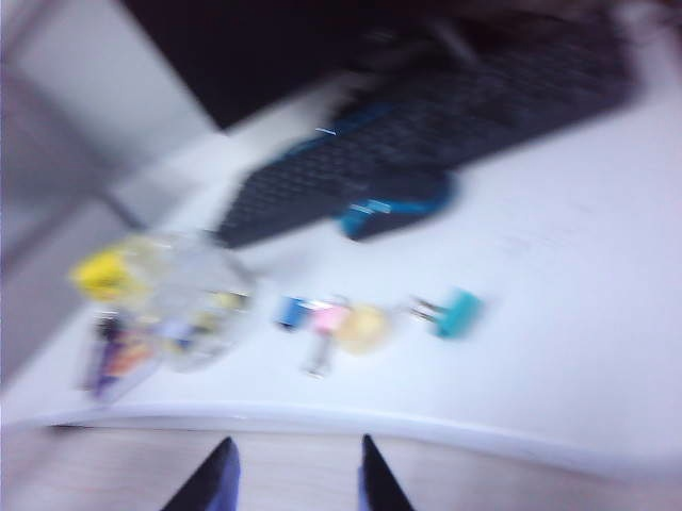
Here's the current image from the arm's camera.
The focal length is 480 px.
Q1. Does the TCP fall short of the black keyboard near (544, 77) after 0.6 meters along its heading? Answer yes or no.
A1. No

Q2. How far must the arm move sideways so the gripper is aligned with the black keyboard? Roughly is fine. Use a full sentence.
A2. The lateral shift required before the jaws line up with the black keyboard is 0.15 meters to the right.

